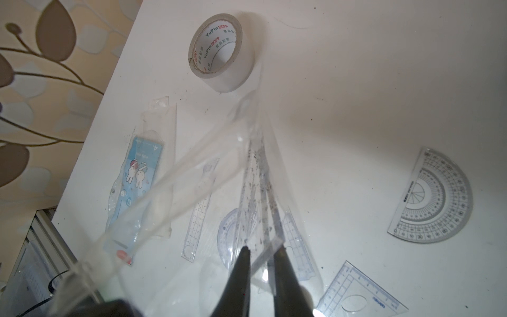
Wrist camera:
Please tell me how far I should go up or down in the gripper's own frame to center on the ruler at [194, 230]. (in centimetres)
down by 14.3 centimeters
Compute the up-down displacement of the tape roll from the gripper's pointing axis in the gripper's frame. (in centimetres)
up by 10.2 centimeters
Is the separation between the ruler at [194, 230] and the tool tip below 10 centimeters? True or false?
false
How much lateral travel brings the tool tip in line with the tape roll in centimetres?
left by 6.8 centimeters
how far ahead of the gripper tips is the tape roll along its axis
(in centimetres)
29.4 centimeters
